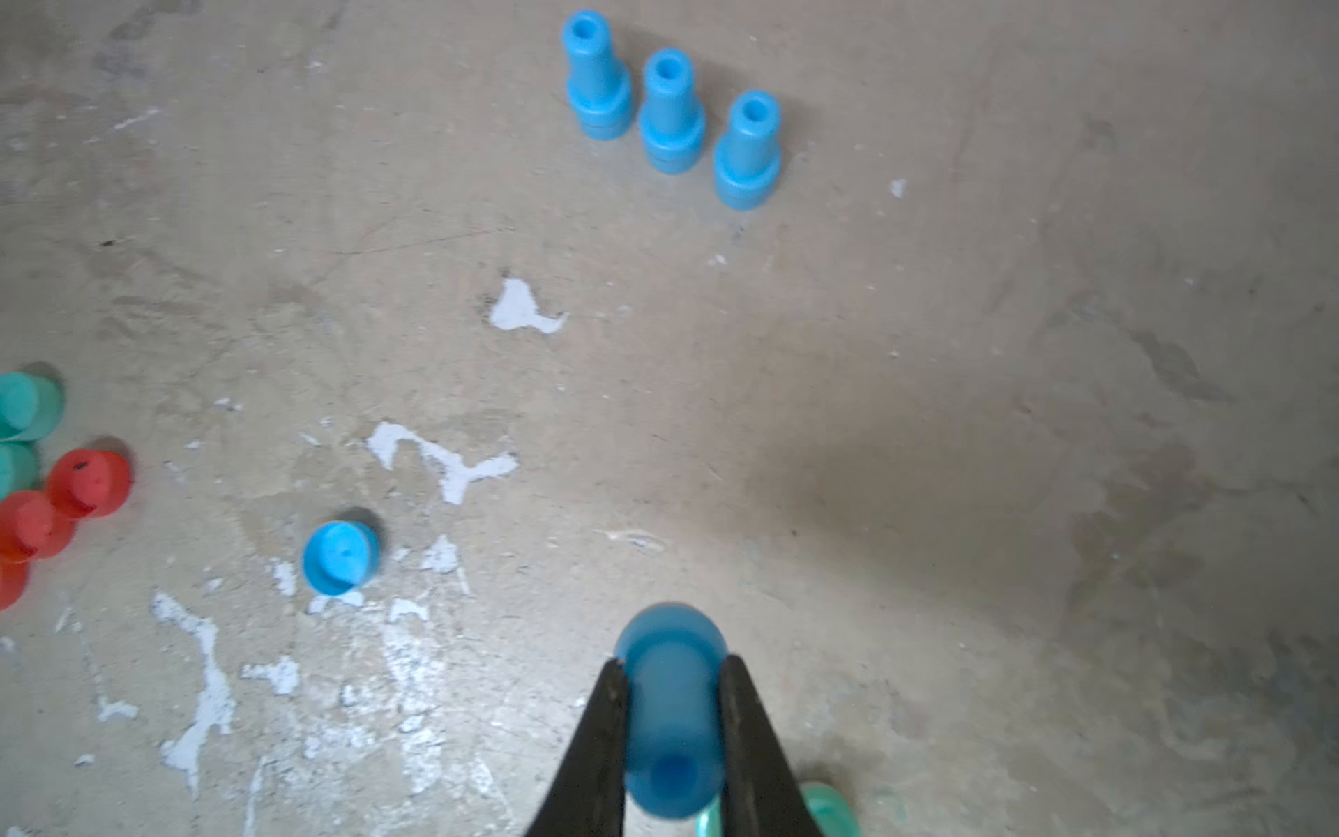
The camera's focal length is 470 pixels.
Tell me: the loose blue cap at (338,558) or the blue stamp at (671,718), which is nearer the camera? The blue stamp.
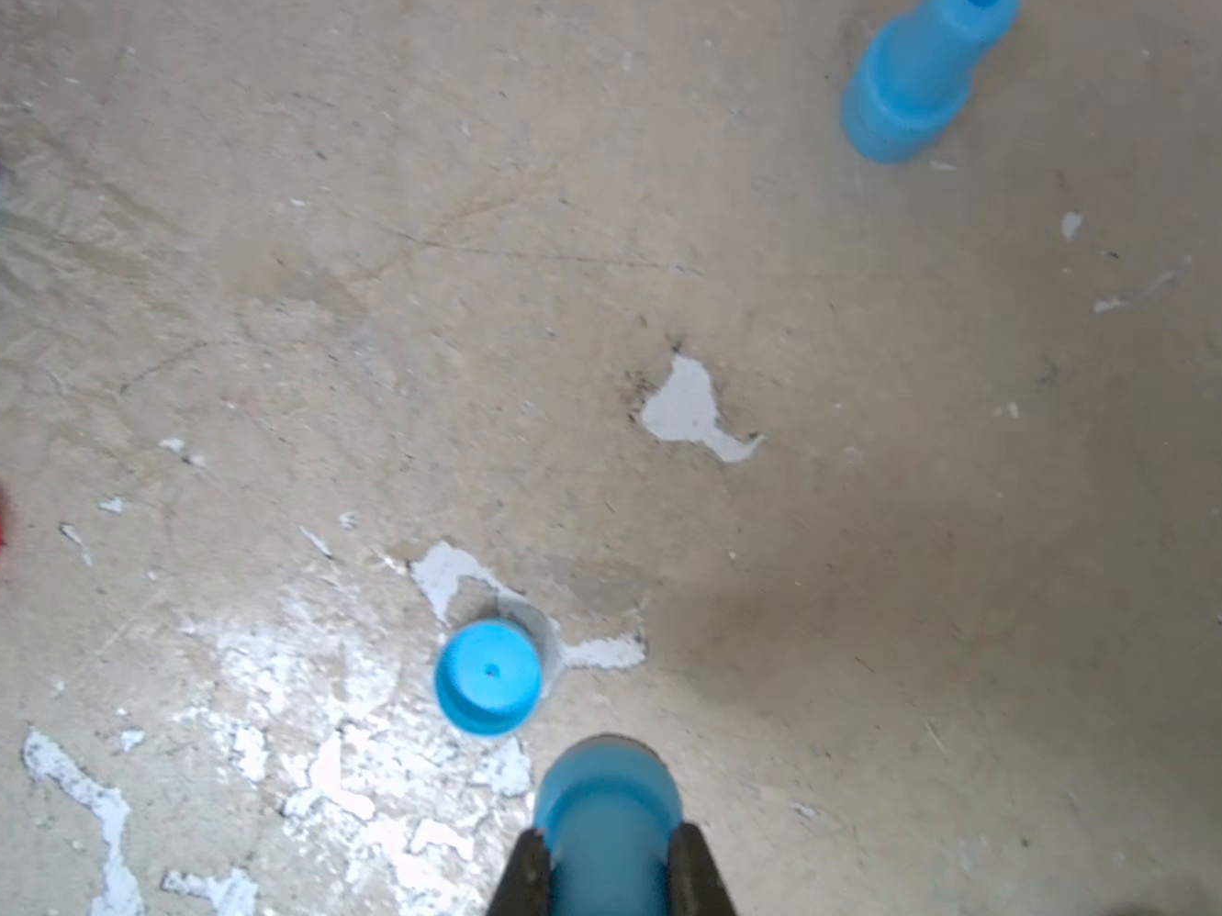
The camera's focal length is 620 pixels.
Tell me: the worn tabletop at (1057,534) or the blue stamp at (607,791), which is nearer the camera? The blue stamp.
